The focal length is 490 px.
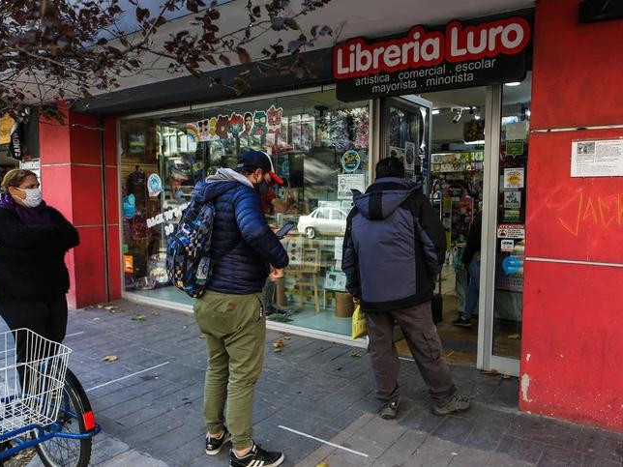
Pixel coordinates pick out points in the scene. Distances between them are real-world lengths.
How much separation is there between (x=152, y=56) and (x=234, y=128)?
1449 mm

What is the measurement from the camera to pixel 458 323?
19.7 ft

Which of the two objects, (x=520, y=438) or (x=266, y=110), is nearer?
(x=520, y=438)

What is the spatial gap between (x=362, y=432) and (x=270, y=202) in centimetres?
334

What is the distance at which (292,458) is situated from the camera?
10.3ft

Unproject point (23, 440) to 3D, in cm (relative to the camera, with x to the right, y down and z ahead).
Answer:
(-164, 118, 277)

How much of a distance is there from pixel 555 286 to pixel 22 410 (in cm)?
343

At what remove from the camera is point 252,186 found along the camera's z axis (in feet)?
9.78

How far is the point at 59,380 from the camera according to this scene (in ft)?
8.01

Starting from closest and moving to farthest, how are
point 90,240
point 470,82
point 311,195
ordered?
point 470,82 → point 311,195 → point 90,240

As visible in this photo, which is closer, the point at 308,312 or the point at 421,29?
the point at 421,29

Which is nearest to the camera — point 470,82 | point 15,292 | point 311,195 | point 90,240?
point 15,292

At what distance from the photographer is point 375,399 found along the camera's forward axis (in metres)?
4.03

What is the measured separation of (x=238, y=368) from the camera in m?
2.93

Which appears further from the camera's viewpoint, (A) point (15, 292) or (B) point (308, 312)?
(B) point (308, 312)

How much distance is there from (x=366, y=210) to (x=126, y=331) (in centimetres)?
383

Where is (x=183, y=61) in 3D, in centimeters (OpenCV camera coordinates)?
(-64, -86, 247)

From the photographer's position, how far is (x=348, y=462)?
3.11m

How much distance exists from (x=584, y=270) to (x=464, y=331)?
2.49 metres

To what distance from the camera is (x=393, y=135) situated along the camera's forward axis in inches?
208

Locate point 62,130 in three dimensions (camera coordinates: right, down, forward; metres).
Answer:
(-3.55, -1.47, 6.94)

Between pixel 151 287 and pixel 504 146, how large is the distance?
541cm

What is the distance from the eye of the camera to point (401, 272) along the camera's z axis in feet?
11.5
